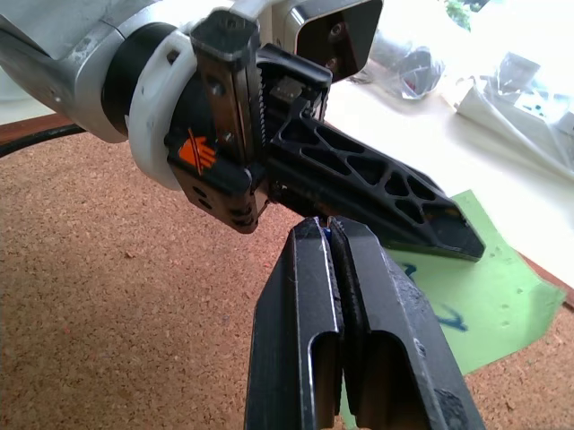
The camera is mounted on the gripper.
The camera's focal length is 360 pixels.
**From the camera's point of view, is the point at <136, 223> more than 36 centimetres away?**
No.

**Please tell me the depth of the point at <321, 267> as seen from the camera.**
Approx. 7.1 centimetres.

**Which sits further from the lens, the point at <158, 210> or the point at <307, 197>?**
The point at <158, 210>.

